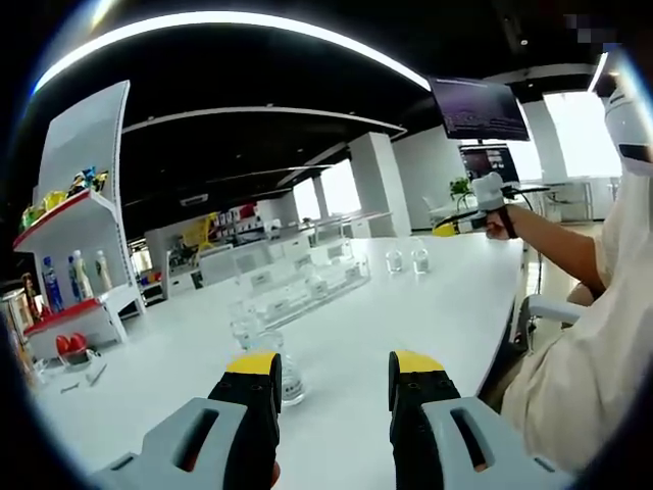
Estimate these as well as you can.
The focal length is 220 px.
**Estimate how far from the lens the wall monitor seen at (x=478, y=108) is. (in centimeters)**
69.9

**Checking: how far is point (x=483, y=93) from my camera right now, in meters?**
0.676

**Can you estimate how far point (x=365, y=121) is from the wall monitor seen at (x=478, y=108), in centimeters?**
369.0

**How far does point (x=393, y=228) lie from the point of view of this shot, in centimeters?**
441.9

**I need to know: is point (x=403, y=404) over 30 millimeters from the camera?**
Yes

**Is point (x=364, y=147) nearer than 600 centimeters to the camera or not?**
Yes

